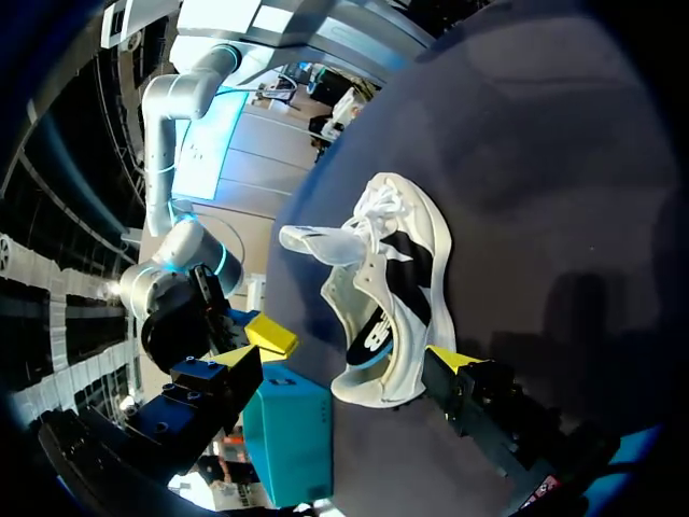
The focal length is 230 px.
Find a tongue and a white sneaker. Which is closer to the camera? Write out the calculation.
Tongue: at (334, 247), depth: about 17.8 cm
White sneaker: at (389, 253), depth: about 20.7 cm
Depths: 17.8 < 20.7
Closer to the camera: tongue
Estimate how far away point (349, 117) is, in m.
2.042
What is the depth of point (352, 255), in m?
0.190
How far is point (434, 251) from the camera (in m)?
0.222
